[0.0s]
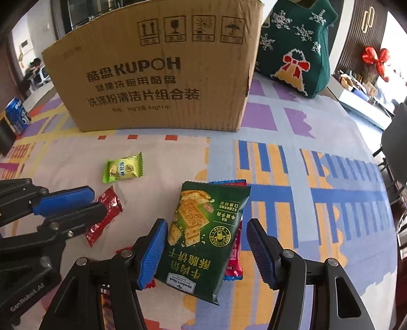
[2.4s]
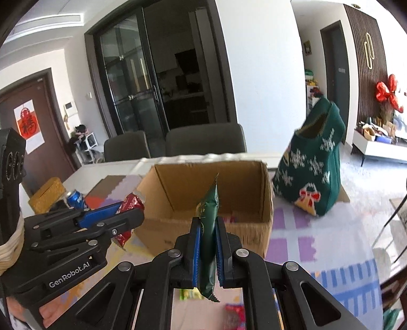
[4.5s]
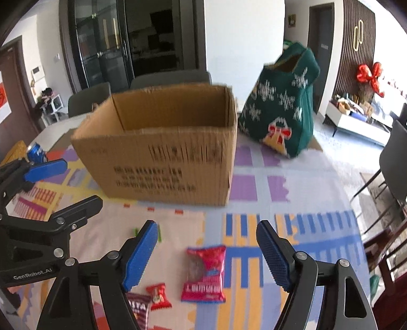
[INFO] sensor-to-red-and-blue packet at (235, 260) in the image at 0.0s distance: 9.8 centimetres.
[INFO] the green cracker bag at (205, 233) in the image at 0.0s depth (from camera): 10.0 centimetres.
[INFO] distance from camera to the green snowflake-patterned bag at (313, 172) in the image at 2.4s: 27.9 centimetres.
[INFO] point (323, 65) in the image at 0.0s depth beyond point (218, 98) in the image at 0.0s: 4.3 centimetres.
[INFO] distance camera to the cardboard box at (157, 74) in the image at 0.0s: 12.8 centimetres.
